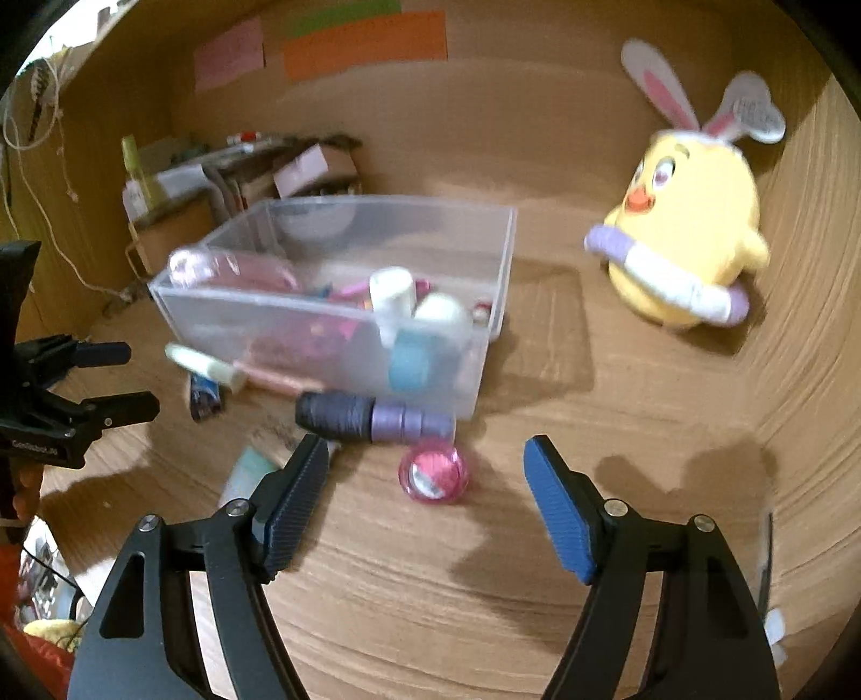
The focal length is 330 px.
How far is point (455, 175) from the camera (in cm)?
33.6
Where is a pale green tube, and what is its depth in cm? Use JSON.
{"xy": [205, 366], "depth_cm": 20.4}
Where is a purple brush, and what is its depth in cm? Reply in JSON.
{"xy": [372, 420], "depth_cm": 17.1}
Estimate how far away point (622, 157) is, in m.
0.257
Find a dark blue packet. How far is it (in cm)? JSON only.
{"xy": [205, 396], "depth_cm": 20.2}
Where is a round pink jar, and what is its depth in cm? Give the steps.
Location: (433, 474)
Edges: (399, 482), (467, 463)
Span in pixels = √((467 - 399)² + (482 - 463)²) = 71 px
Real span ≈ 3.5 cm
Depth = focal length × real span / span in pixels = 330 × 3.5 / 71 = 16.3 cm
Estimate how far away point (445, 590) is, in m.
0.125
